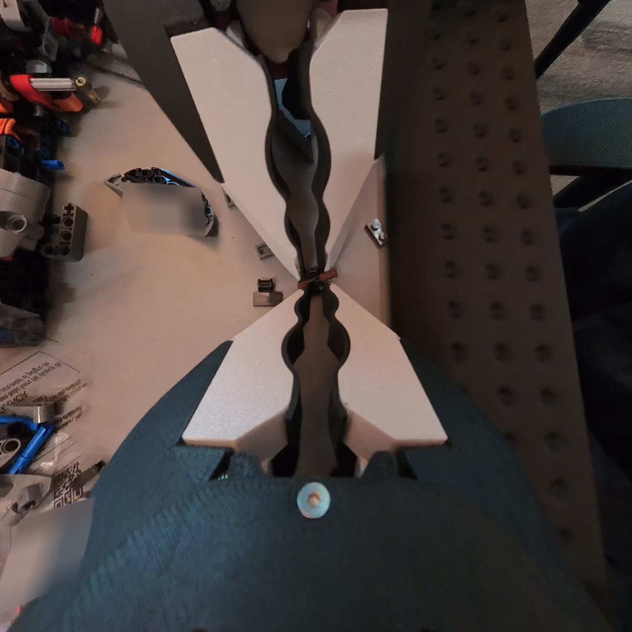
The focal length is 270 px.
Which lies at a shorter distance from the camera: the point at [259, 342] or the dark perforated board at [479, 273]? the point at [259, 342]
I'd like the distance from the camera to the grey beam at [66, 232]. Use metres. ~0.14 metres
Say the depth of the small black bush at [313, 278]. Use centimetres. ~15 centimetres
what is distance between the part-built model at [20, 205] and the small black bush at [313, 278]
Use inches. ~5 inches
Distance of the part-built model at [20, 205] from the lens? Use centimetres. ~11 centimetres
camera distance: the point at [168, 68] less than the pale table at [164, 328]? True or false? true
